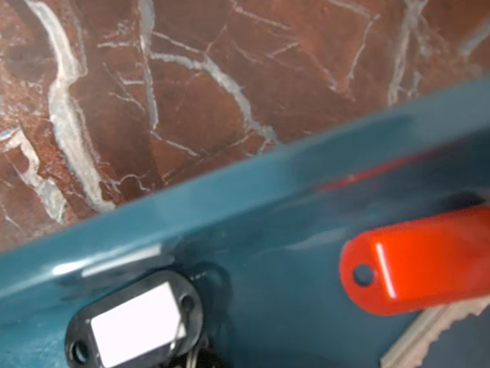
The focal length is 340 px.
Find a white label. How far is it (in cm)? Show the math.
Location: (137, 326)
Edges: (96, 343), (178, 308)
Apparent span = √((178 - 96)² + (343 - 308)²) = 89 px
True span ≈ 2.4 cm
Depth = focal length × true span / apparent span = 340 × 2.4 / 89 = 9.2 cm
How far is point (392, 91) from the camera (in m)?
0.102
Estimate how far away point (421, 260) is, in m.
0.091
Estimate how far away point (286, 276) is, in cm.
9.9
